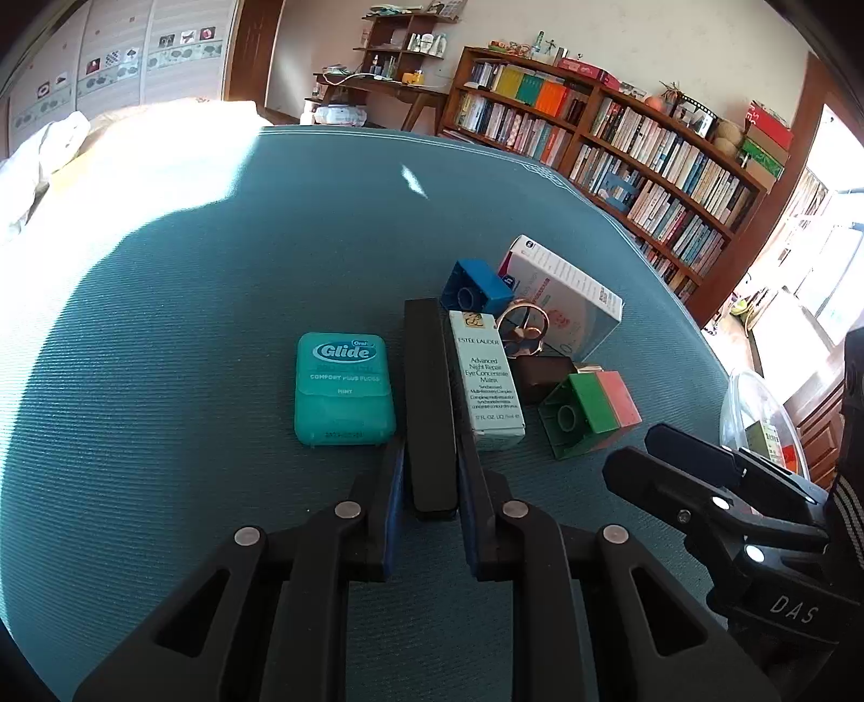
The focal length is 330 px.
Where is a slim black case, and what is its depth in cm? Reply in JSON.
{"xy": [429, 399], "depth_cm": 13.0}
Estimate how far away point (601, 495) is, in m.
0.150
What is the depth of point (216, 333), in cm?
14.9
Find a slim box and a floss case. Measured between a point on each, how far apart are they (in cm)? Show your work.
Slim box: at (488, 378), depth ~ 14.6 cm
Floss case: at (345, 390), depth ~ 13.4 cm
Difference across the image ~ 6.1 cm
Depth difference = 14.6 - 13.4 = 1.2 cm
Distance = sqrt(difference across the image**2 + depth difference**2) = sqrt(6.1**2 + 1.2**2) = 6.2 cm
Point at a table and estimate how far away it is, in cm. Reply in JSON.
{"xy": [216, 302], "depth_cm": 16.1}
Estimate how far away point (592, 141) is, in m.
1.073
